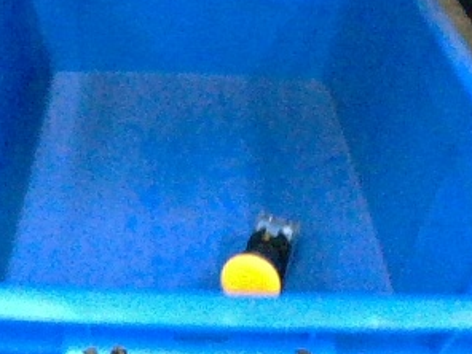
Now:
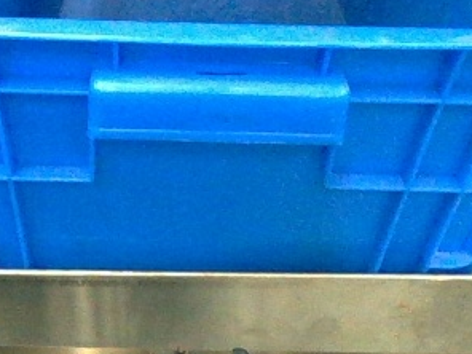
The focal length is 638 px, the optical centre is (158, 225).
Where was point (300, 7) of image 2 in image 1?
[293, 105]
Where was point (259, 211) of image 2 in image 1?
out of view
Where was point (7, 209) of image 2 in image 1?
out of view
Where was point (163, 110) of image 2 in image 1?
out of view
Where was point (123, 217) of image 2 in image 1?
out of view
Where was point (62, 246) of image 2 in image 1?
out of view
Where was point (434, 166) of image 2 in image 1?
out of view
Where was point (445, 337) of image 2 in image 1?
out of view
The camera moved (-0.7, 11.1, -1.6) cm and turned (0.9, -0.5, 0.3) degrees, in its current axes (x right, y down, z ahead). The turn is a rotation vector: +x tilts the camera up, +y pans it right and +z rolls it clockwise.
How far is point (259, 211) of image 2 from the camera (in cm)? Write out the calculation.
Same point in image 1: out of view, so can't triangulate
Estimated depth ≈ 31.9 cm
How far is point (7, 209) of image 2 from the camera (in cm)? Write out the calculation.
Same point in image 1: out of view, so can't triangulate
Estimated depth ≈ 32.2 cm
